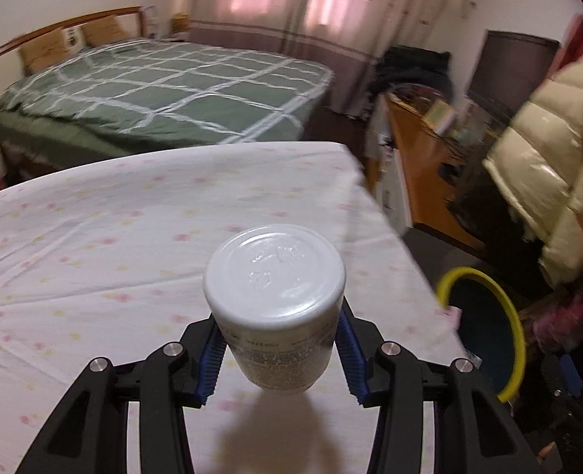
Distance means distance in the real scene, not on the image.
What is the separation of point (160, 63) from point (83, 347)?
1.723 metres

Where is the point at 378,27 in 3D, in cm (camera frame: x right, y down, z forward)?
(92.8, -213.9, 188.1)

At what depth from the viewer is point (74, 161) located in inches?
26.28

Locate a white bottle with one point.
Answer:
(276, 310)

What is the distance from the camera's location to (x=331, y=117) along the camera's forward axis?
2.529 m

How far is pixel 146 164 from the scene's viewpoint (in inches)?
9.19

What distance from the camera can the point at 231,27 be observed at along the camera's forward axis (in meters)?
2.160

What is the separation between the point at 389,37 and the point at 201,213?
2.890m

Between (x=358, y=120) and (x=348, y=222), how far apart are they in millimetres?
2755

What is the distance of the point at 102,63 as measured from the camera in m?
1.158

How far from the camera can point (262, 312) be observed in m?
0.073

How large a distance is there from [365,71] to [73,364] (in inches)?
115.04

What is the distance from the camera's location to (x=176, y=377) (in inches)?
2.50

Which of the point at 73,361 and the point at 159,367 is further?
the point at 73,361

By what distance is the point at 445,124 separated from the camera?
4.119 ft

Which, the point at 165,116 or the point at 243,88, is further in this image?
the point at 243,88

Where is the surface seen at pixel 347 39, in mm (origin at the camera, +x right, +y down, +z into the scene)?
(617, -2046, 2061)

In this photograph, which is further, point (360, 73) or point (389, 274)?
point (360, 73)
